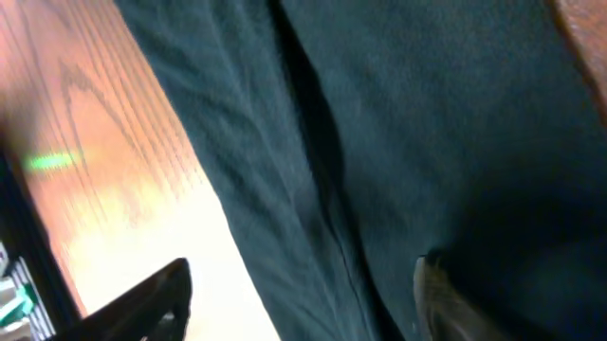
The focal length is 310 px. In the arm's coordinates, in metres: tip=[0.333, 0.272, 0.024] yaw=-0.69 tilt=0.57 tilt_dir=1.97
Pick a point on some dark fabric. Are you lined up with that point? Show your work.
Dark fabric: at (389, 117)
Where the gripper would land: (334, 250)
Gap right in the image ~ 0.018 m
Gap up in the image ~ 0.050 m
Image right, in the arm's axes = (cos(yaw), sin(yaw)) = (cos(-0.69), sin(-0.69)) = (0.771, -0.637)
Image up, in the arm's axes = (-sin(yaw), cos(yaw)) = (0.637, 0.771)
Move = gap right * image right + gap up * image up = 0.018 * (0.771, -0.637) + 0.050 * (0.637, 0.771) = (0.046, 0.027) m
Goal = tip + move = (0.333, 0.272) + (0.046, 0.027) = (0.379, 0.299) m
Distance to move = sqrt(0.046**2 + 0.027**2) = 0.053 m
Lined up (within 0.02 m)? 0.053 >= 0.02, so no
